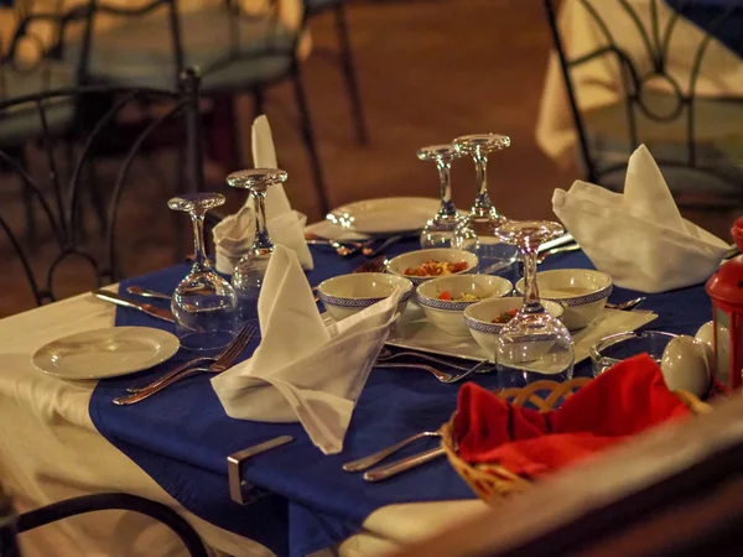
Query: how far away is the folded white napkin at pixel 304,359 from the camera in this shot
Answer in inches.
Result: 68.9in.
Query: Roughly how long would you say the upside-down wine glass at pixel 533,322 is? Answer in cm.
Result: 16.3cm.
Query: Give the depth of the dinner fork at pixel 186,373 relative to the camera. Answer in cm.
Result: 189.0cm.
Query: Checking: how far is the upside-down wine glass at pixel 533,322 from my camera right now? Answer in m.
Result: 1.755m.
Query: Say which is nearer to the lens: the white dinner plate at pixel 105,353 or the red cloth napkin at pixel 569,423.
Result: The red cloth napkin.
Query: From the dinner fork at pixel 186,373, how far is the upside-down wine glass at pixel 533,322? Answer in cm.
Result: 39.9cm.
